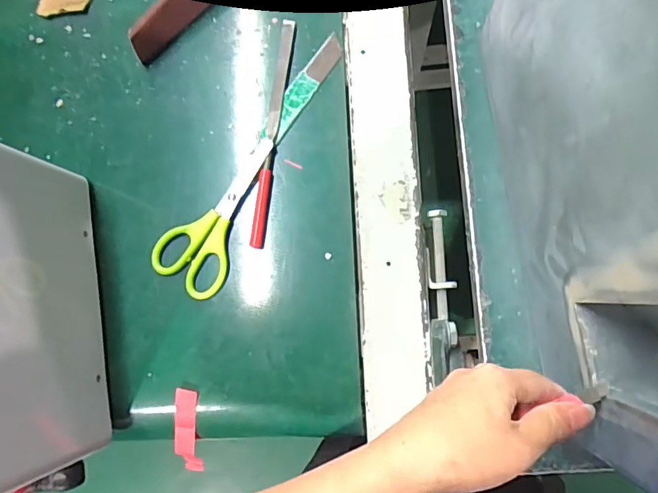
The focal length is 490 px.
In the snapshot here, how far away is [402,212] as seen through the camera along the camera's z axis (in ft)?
1.185

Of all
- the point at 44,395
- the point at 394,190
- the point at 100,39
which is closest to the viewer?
the point at 44,395

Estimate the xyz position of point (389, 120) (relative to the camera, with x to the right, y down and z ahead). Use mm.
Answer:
(46, -97, 372)

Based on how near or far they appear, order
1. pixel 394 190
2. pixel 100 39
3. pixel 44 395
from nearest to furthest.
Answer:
pixel 44 395
pixel 394 190
pixel 100 39

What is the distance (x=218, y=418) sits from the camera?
1.210 ft

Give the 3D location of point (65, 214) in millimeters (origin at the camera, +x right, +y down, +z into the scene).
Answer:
(-186, -23, 344)

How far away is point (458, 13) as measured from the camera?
39.1cm

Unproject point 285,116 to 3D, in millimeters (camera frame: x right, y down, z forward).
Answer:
(-34, -102, 381)

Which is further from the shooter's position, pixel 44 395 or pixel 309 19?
pixel 309 19

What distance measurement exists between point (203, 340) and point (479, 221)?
231mm

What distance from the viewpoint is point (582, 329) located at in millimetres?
280

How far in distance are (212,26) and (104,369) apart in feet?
0.936

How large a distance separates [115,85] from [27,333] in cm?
21.7

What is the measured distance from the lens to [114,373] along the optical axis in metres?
0.374

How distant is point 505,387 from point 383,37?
27.3 centimetres

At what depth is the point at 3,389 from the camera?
0.269 metres

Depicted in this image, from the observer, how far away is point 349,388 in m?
0.357

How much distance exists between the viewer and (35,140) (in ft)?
1.328

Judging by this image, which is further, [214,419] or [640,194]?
[214,419]

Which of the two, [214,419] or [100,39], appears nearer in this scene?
[214,419]

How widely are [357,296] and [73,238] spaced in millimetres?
210

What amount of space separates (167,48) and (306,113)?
0.427 feet

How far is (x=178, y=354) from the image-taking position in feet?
1.218
